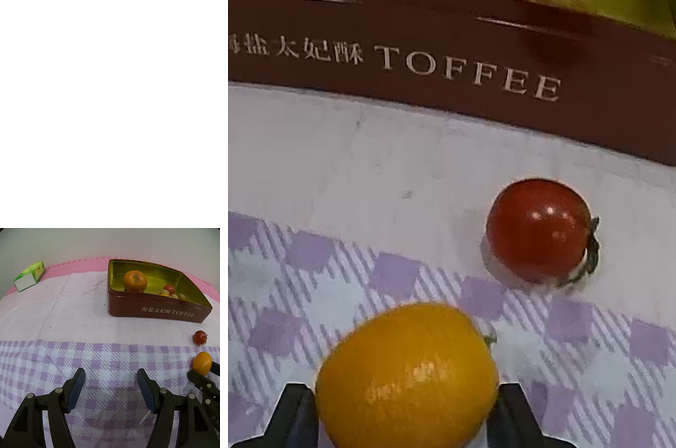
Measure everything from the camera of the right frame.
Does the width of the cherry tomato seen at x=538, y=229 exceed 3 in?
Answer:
no
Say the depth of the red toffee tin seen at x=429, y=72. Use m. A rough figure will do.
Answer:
0.16 m
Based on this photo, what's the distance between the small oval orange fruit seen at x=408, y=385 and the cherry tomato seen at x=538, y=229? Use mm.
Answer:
54 mm
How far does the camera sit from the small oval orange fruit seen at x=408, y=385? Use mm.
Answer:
98 mm
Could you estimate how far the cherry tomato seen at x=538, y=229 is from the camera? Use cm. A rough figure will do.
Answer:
13 cm
